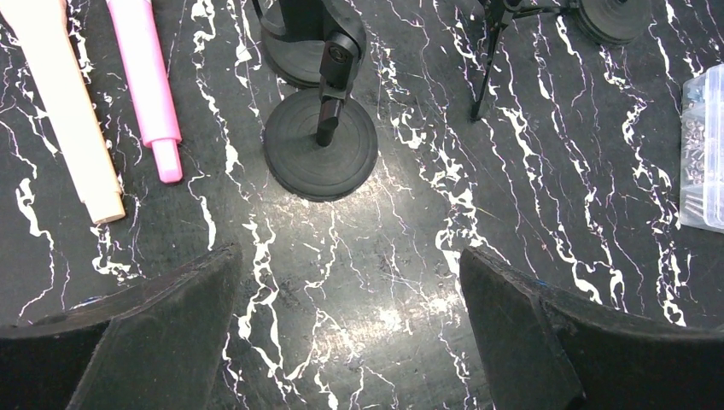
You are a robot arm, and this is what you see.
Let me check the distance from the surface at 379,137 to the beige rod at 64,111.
28.7 cm
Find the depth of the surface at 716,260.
46.3 cm
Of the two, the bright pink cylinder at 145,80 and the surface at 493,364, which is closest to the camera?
the surface at 493,364
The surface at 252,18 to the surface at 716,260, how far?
63.0 cm
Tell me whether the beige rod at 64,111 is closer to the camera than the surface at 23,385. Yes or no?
no
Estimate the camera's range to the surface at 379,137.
39.5 cm
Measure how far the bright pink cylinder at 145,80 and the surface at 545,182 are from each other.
42.9 cm
